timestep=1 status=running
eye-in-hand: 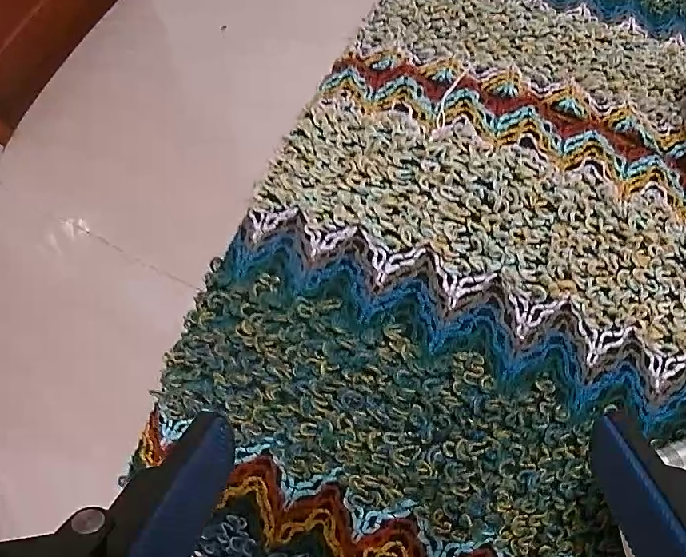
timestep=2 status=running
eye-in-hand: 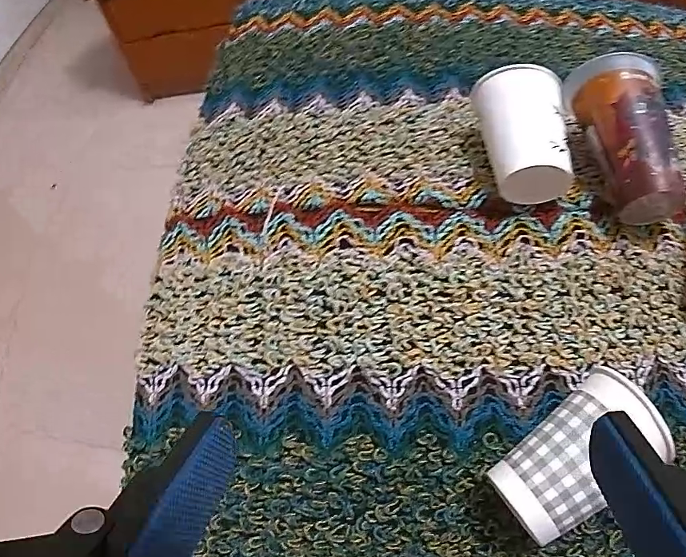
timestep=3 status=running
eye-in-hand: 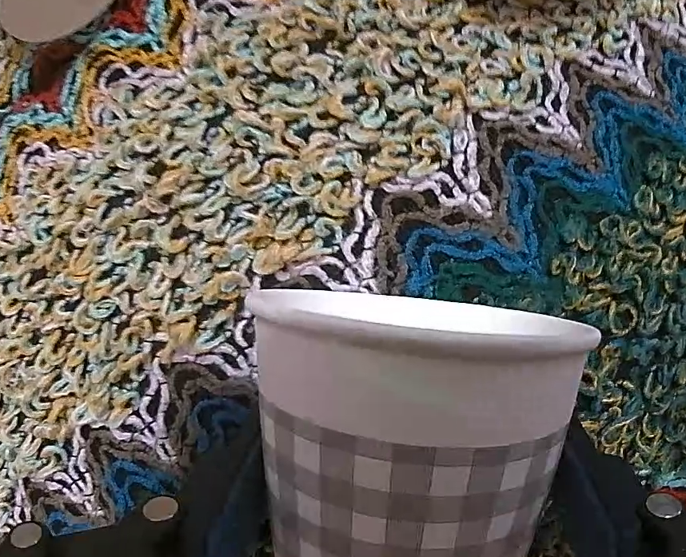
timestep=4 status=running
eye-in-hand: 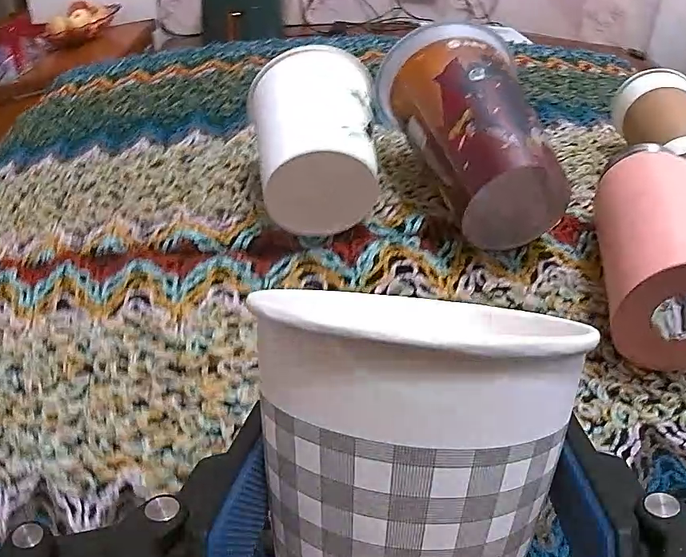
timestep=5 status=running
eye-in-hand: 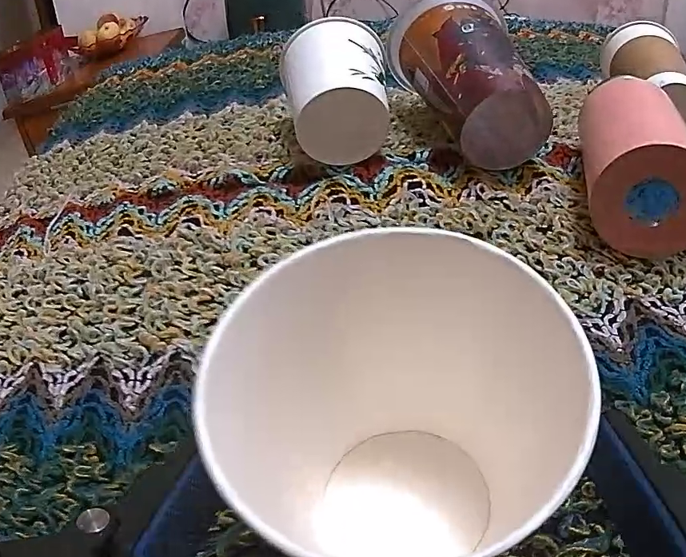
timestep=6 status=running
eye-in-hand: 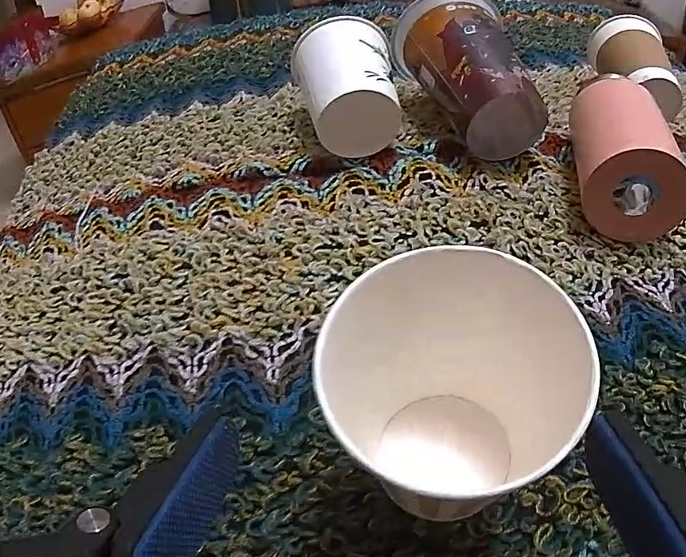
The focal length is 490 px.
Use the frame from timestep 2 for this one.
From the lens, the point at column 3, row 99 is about 169.2 cm away.
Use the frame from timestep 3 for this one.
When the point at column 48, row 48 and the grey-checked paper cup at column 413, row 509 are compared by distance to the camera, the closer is the grey-checked paper cup at column 413, row 509.
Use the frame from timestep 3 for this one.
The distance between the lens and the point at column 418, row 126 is 14.0 cm.
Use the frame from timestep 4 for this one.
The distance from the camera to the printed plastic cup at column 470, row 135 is 20.8 cm.
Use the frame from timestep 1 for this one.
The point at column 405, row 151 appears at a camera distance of 28.9 cm.
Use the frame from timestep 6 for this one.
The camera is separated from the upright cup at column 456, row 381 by 18.2 cm.
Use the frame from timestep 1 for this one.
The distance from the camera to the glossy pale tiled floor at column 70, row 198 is 128.8 cm.
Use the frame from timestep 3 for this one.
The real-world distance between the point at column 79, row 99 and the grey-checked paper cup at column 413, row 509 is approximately 16.5 cm.
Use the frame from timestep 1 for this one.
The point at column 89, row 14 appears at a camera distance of 167.2 cm.
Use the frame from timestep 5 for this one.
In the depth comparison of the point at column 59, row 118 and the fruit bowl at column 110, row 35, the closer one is the point at column 59, row 118.
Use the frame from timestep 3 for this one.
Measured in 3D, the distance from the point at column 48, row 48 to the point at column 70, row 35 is 1.1 cm.
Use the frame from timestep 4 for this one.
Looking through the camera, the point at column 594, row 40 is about 151.9 cm away.
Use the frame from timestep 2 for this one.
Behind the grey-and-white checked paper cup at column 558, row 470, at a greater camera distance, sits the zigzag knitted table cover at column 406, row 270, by 12.4 cm.
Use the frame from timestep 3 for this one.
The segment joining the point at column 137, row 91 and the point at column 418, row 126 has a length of 9.5 cm.
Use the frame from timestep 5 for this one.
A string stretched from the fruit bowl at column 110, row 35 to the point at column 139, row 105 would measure 107.0 cm.
